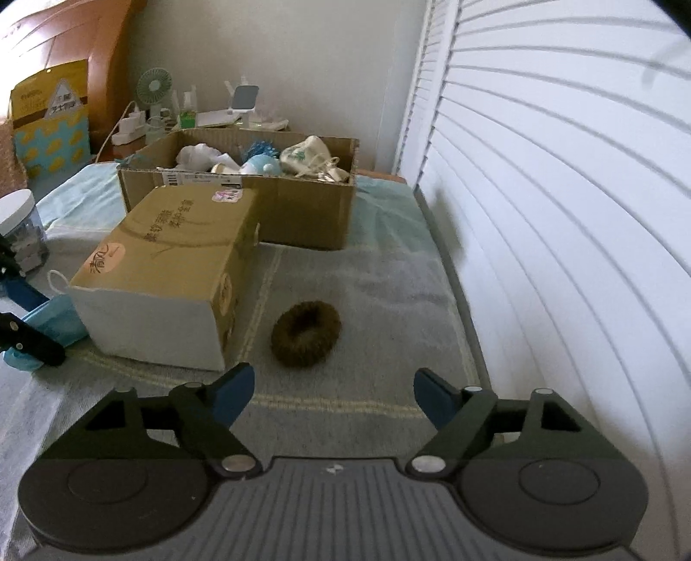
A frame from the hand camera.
> Tell me the distance between the camera and the surface at (x=432, y=116).
(A) 27.3 inches
(B) 75.7 inches
(C) 16.4 inches
(D) 45.4 inches
C
> Need depth of the surface at (x=171, y=495) from the camera.
(A) 1.7 inches
(B) 3.5 inches
A
> how far between the surface at (x=429, y=282) and the surface at (x=432, y=116)
(A) 12.2 inches
(B) 6.4 inches
A
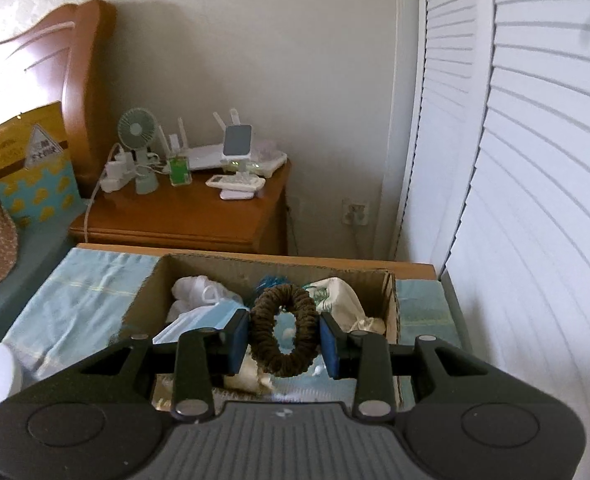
> Tell me the distance between the camera and the surface at (x=372, y=286).
(A) 42.4 inches
(B) 21.6 inches
(C) 11.0 inches
C
> Need depth of the surface at (x=397, y=115) from the camera.
(A) 29.7 inches
(B) 15.3 inches
(C) 7.9 inches
(D) 4.1 inches
A
> how far between the surface at (x=506, y=163) and the surface at (x=268, y=296)
(A) 28.0 inches
(B) 17.1 inches
(C) 6.4 inches
(D) 10.5 inches
D
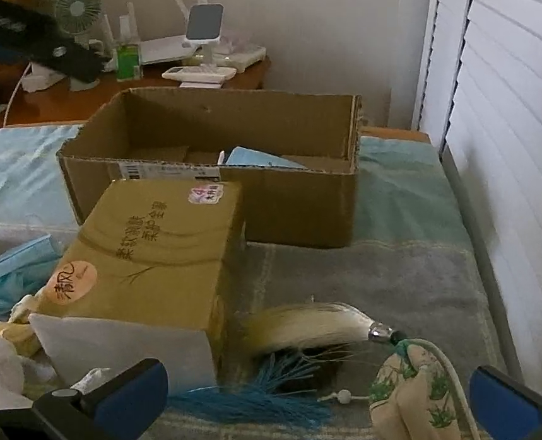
> Tell me the distance between the camera and the surface at (x=333, y=22).
(A) 37.7 inches
(B) 66.4 inches
A
> Need depth of the surface at (x=151, y=210) from the camera.
(A) 46.5 inches
(B) 22.6 inches
(C) 95.5 inches
(D) 11.0 inches
D
> how far between the surface at (x=272, y=157) and the surface at (x=327, y=96)
(A) 5.6 inches
(B) 3.5 inches
(C) 2.2 inches
(D) 1.3 inches
B
